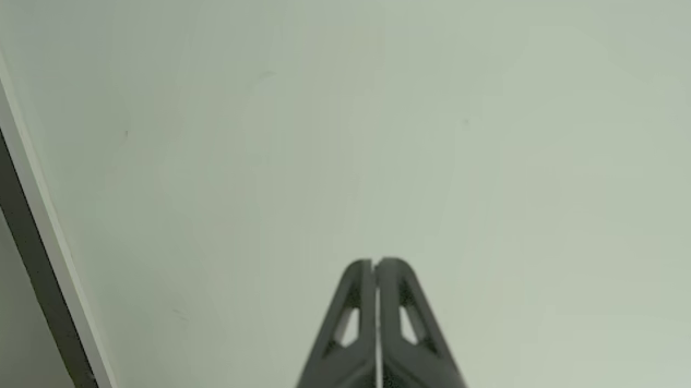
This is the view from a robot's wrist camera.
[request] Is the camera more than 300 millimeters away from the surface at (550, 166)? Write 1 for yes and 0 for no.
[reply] 1
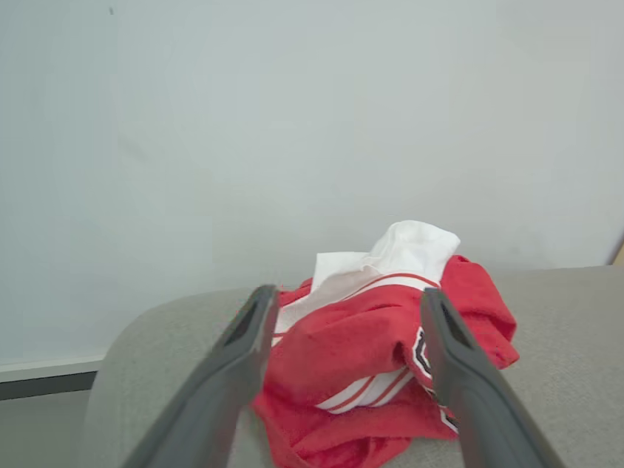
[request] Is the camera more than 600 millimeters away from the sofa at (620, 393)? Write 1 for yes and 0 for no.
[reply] 0
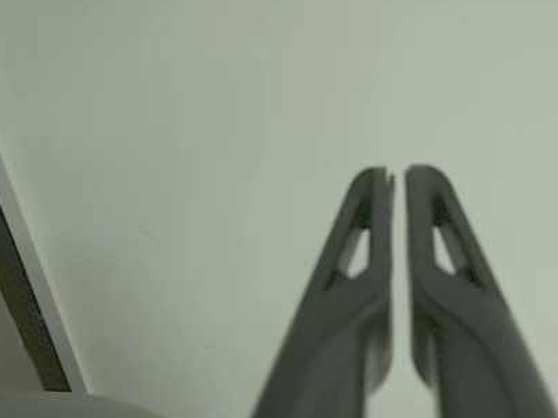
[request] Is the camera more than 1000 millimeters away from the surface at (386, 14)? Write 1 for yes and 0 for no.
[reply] 0
